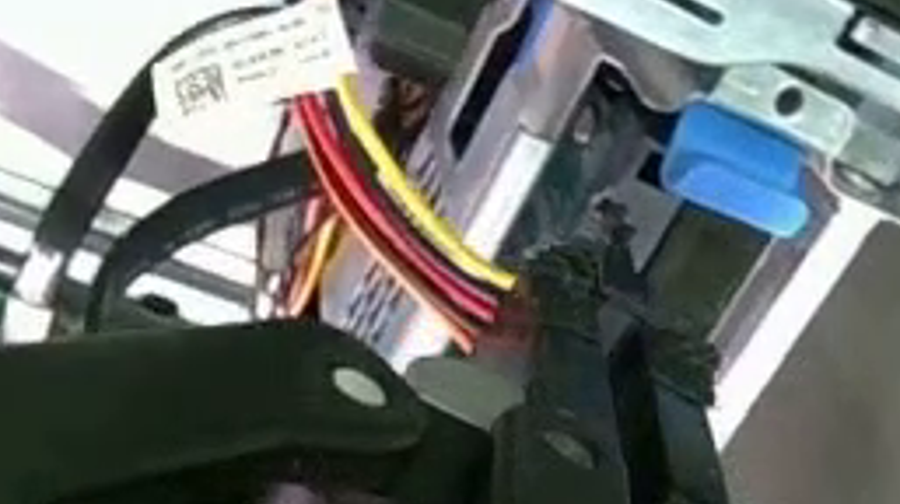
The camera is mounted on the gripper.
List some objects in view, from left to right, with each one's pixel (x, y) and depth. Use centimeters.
- black cable bundle: [71, 211]; 25.3 cm
- black cable bundle: [250, 194]; 19.2 cm
- blue plastic latch: [716, 159]; 15.6 cm

